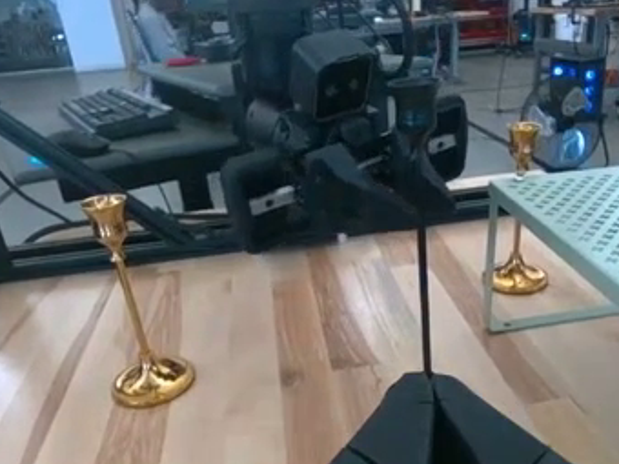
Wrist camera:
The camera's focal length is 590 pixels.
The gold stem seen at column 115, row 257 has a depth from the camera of forty-four centimetres.
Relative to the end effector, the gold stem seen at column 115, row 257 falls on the left.
